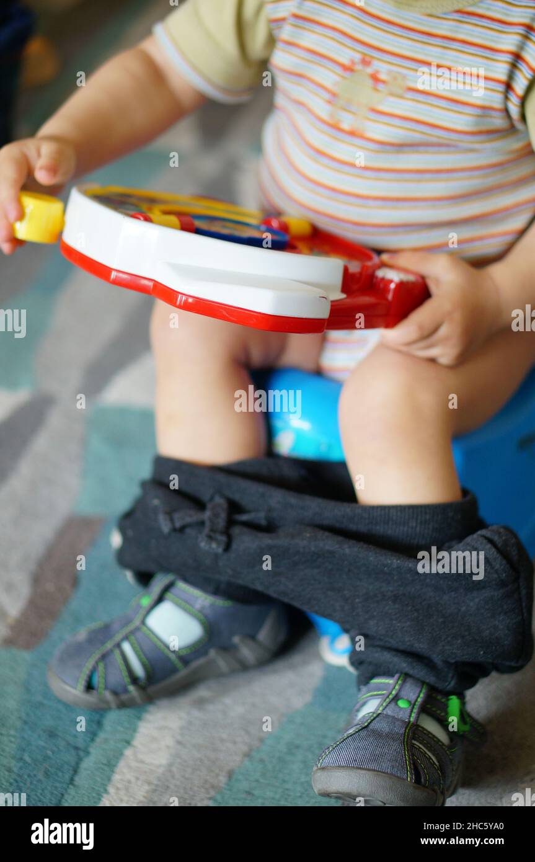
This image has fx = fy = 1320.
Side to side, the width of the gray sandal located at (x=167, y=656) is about 6.2 cm.
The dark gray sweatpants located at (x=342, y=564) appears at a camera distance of 65.0 cm.
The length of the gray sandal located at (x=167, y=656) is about 13.3 cm.
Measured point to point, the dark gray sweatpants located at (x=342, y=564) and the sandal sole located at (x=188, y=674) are 12.1 cm apart.
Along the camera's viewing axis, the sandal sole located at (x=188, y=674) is 71.2 cm out.
